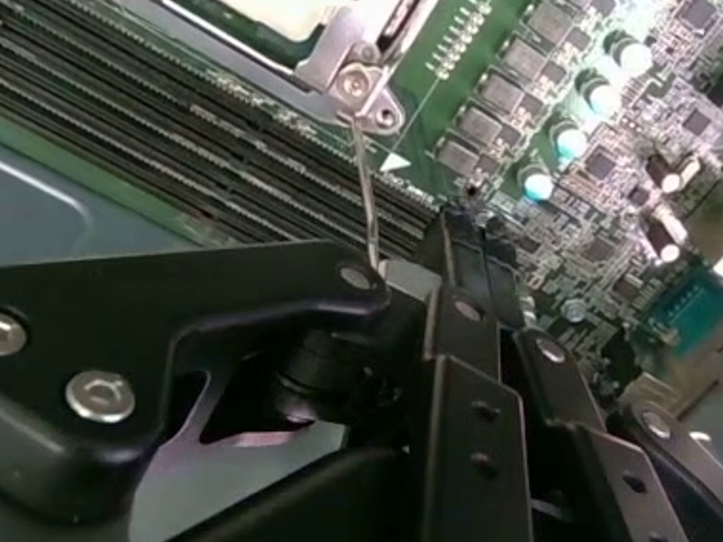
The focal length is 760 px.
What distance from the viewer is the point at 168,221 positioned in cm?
22.5

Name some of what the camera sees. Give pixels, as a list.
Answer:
- thin wire locking lever (366, 177)

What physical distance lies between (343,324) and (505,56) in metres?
0.113

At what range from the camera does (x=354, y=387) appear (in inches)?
4.33

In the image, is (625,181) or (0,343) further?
(625,181)

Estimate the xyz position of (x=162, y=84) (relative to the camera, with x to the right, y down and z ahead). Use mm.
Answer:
(-52, -49, 205)

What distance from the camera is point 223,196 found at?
8.66 inches

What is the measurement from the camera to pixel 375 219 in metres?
0.219

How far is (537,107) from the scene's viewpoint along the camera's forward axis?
203 mm

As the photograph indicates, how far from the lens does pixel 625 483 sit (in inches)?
3.47

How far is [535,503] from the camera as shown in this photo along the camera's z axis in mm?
91

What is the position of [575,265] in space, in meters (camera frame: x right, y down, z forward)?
(0.065, -0.002, 0.226)

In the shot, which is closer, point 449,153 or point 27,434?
point 27,434

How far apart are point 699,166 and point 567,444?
0.142m

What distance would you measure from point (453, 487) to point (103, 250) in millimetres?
161

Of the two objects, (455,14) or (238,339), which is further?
(455,14)

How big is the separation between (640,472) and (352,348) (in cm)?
4.2

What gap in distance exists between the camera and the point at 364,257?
4.64 inches
